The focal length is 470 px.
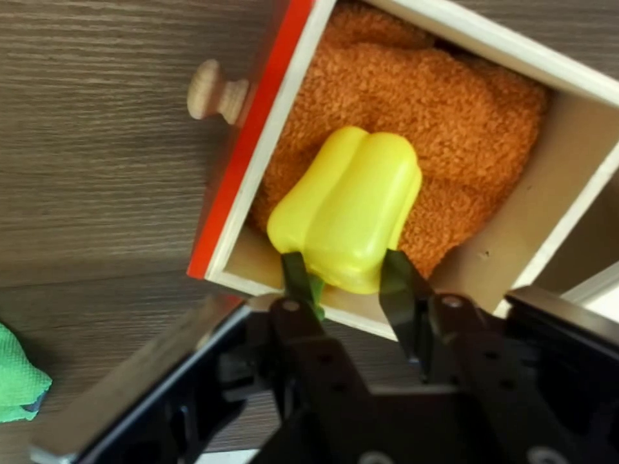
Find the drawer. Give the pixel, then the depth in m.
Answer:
(563,148), 0.189 m

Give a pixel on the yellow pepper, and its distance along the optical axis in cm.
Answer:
[351, 202], 16.7 cm

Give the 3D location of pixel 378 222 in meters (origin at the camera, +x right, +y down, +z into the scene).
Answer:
(0.023, -0.003, 0.165)

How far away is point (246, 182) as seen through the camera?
0.530 feet

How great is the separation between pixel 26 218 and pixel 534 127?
0.805 ft

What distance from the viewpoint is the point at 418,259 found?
208mm

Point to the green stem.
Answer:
[316,289]

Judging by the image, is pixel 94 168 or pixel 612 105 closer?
pixel 612 105

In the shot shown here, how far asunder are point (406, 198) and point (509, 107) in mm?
58

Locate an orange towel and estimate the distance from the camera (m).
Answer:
[437, 123], 0.185 m

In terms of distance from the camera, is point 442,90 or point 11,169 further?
point 11,169

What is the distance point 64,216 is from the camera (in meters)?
0.243

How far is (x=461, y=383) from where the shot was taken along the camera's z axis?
9.6 centimetres

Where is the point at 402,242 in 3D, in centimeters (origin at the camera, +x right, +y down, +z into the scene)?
(3.9, 0.5, 20.3)

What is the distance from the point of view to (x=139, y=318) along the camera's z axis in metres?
0.281

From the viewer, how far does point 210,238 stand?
173mm

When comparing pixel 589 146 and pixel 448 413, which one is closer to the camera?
pixel 448 413

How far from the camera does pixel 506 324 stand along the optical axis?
128 millimetres

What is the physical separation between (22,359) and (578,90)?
294 mm

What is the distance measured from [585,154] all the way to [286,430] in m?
0.153

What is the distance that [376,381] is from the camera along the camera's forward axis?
0.337 m
